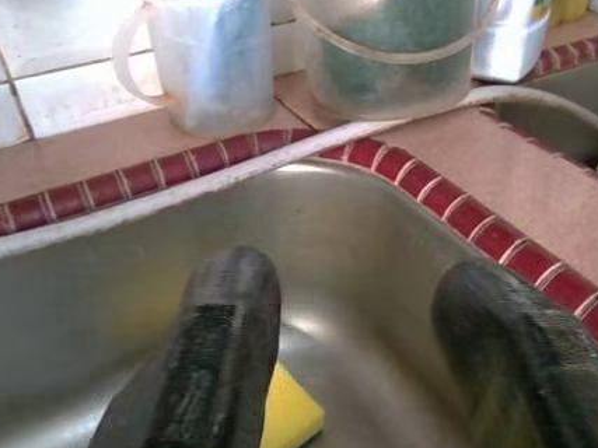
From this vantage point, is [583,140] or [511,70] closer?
[511,70]

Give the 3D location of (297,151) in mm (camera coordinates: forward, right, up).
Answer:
(317, -1, 41)

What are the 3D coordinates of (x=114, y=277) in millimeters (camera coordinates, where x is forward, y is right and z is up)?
(310, -101, -29)

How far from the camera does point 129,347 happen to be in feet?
1.119

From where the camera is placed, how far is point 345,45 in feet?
0.959

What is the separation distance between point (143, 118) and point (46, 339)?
5.63 inches

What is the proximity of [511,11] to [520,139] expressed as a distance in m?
0.093

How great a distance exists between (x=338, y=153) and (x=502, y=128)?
9.9 cm

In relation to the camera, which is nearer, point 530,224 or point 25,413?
point 530,224

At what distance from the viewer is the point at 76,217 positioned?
0.936 ft

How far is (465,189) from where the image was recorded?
0.925 feet

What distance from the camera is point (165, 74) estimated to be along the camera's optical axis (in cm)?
31.8

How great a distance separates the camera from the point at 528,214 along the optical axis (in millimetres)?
262

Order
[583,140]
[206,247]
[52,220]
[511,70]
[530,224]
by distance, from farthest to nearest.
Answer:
[583,140] > [511,70] > [206,247] > [52,220] > [530,224]

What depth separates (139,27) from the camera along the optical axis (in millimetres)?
318

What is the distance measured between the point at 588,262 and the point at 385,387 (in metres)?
0.165

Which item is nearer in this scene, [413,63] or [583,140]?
[413,63]

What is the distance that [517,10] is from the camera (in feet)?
1.155

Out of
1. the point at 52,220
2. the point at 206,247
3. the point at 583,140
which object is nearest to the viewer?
the point at 52,220

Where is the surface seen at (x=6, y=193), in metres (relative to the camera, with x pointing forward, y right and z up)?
(0.298, -0.153, 0.016)

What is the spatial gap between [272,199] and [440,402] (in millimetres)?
154

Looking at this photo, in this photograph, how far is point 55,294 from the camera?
0.977 feet

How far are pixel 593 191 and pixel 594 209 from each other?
0.054 ft
